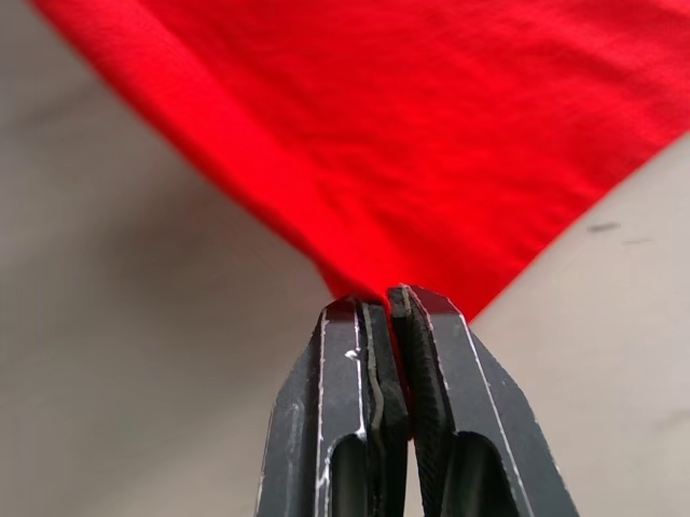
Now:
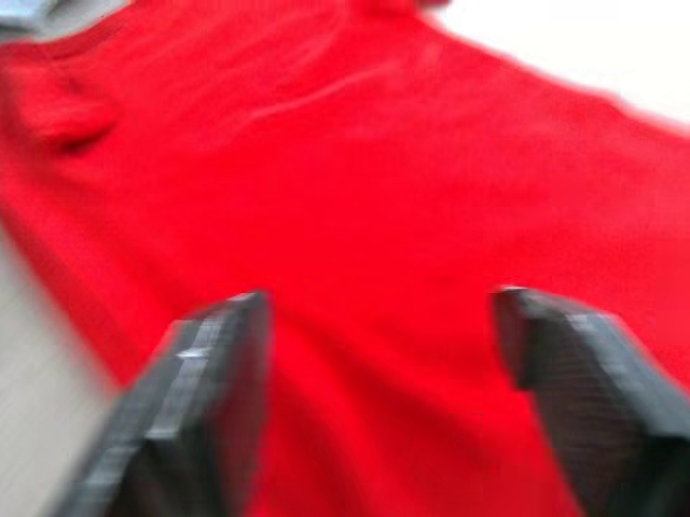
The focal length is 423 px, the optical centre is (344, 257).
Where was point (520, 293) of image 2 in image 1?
on the gripper
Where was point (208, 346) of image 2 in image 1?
on the gripper
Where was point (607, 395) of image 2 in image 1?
on the gripper
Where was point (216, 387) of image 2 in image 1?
on the gripper
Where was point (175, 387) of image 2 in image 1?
on the gripper
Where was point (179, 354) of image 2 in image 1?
on the gripper
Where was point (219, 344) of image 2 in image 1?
on the gripper
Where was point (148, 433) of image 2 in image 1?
on the gripper
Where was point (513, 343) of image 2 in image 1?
on the gripper
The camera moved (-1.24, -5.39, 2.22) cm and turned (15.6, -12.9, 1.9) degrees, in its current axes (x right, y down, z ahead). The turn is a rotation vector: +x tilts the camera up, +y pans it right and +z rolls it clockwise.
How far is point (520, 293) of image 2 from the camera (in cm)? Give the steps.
Match in image 1: it moves with the camera, so can't triangulate
Depth by eye ≈ 8.9 cm
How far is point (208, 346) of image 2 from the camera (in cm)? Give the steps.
Match in image 1: it moves with the camera, so can't triangulate
Depth by eye ≈ 6.8 cm
